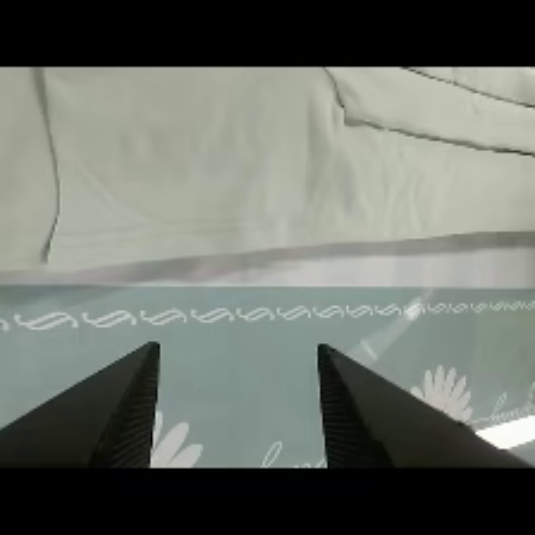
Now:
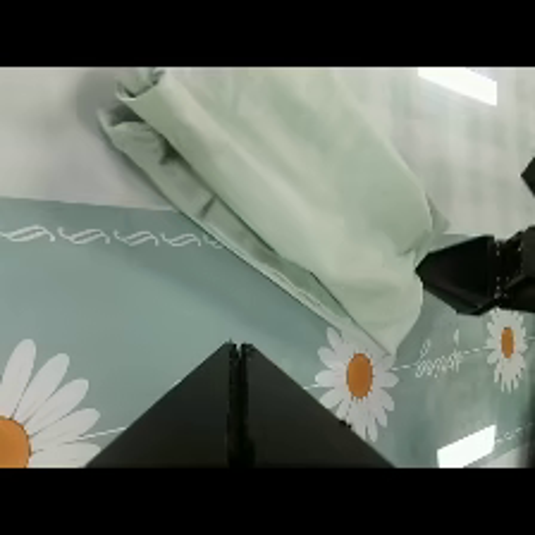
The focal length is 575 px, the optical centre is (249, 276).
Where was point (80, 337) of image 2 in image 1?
[200, 408]
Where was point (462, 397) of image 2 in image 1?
[529, 448]
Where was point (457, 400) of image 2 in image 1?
[524, 450]
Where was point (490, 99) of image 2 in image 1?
out of view
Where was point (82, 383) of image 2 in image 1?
[198, 447]
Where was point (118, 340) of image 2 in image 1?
[230, 408]
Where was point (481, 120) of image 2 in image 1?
out of view
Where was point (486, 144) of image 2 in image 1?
out of view
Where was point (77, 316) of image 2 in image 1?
[199, 389]
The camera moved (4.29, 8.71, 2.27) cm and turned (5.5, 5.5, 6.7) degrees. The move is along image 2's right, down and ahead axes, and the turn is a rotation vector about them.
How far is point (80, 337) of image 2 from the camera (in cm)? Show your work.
In image 1: (200, 408)
Lens distortion: small
Corrected for the turn = (200, 408) rotated by (-5.5, -5.5, -6.7) degrees = (161, 478)
Parallax in y = 478 - 337 = 141 px
Pixels from centre = 478 - 276 = 202 px
Depth = (focal length * move down - pixels from centre * move ahead) / parallax = (575 * 8.71 - 202 * 2.27) / 141 = (5008.25 - 458.54) / 141 = 4549.71 / 141 = 32.3 cm
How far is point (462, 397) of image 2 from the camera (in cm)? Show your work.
In image 1: (529, 448)
Lens distortion: small
Corrected for the turn = (529, 448) rotated by (-5.5, -5.5, -6.7) degrees = (492, 470)
Parallax in y = 470 - 397 = 73 px
Pixels from centre = 470 - 276 = 194 px
Depth = (focal length * move down - pixels from centre * move ahead) / parallax = (575 * 8.71 - 194 * 2.27) / 73 = (5008.25 - 440.38) / 73 = 4567.87 / 73 = 62.6 cm
